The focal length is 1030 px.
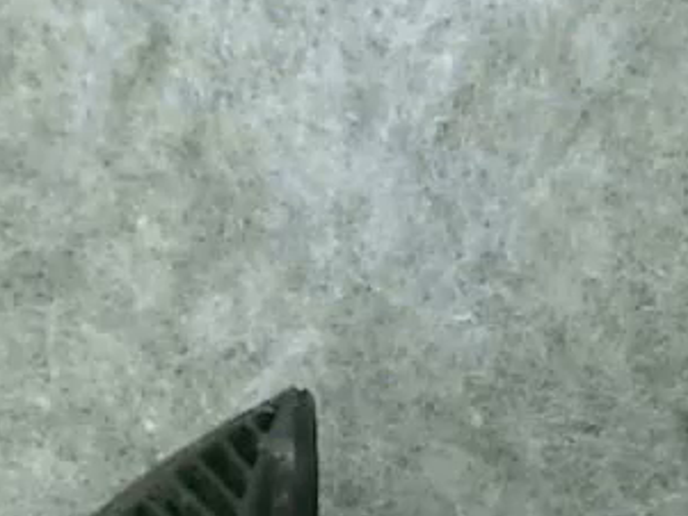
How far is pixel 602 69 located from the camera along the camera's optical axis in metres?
0.141

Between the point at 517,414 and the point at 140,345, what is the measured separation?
0.050 metres

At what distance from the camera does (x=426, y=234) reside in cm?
13.5

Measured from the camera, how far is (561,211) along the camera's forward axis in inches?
5.47

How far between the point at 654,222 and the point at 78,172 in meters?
0.077

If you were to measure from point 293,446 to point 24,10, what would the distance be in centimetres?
6.3

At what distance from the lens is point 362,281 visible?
0.438 ft

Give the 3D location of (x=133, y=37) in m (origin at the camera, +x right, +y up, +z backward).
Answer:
(-0.026, 0.027, -0.130)

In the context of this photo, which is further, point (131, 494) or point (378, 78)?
point (378, 78)

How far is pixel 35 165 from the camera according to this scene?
0.418 feet

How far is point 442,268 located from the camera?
13.5 cm

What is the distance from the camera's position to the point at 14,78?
0.127m

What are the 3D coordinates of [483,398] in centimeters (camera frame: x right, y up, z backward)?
(1.8, -1.9, -13.5)

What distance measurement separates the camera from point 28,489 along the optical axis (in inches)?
4.94

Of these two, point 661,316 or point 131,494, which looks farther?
point 661,316

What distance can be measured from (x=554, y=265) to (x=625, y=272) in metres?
0.010

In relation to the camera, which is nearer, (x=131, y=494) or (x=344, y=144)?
(x=131, y=494)

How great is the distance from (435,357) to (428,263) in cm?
1.2

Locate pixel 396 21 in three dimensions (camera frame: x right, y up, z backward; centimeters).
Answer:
(0.7, 3.1, -13.6)

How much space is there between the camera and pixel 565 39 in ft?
0.460

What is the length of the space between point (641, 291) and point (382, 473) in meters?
0.044
